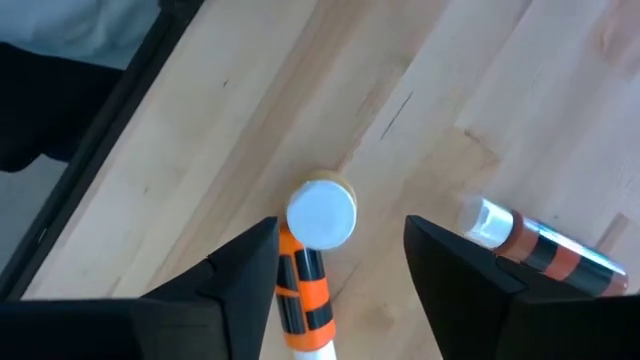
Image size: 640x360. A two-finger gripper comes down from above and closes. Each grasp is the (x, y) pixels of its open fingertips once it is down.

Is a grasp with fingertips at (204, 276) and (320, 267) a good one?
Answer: No

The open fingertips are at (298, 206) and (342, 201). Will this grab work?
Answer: No

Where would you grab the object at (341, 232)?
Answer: [[268, 206], [372, 205]]

